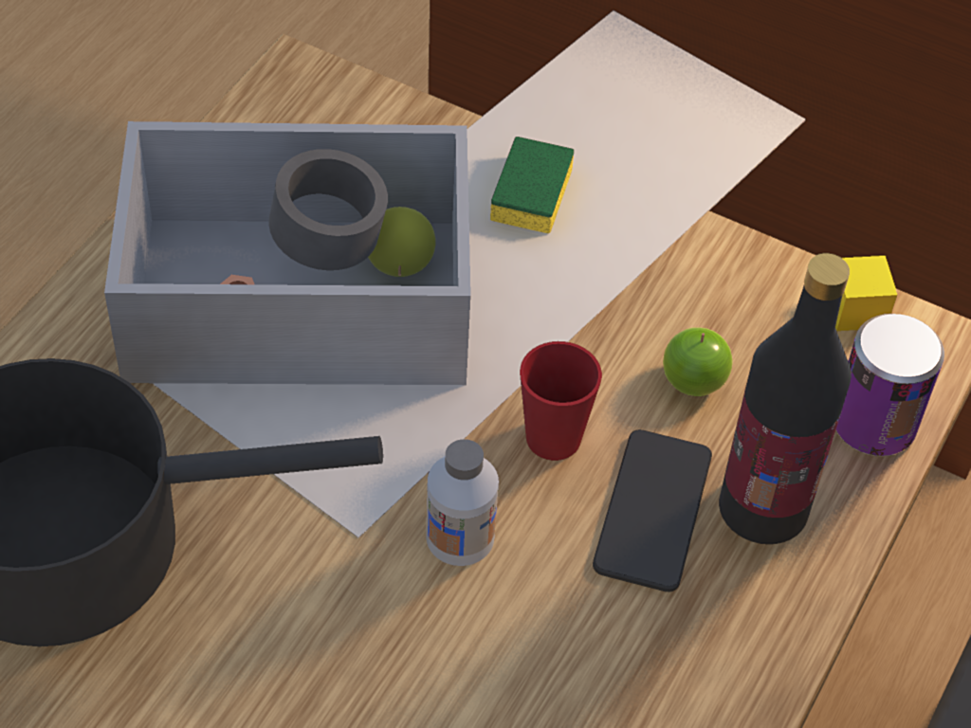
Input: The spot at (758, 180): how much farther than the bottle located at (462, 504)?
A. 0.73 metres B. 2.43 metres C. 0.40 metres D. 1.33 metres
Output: A
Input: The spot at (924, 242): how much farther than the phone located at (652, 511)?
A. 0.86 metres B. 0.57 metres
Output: B
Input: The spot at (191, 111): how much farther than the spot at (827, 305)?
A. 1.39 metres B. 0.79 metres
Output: A
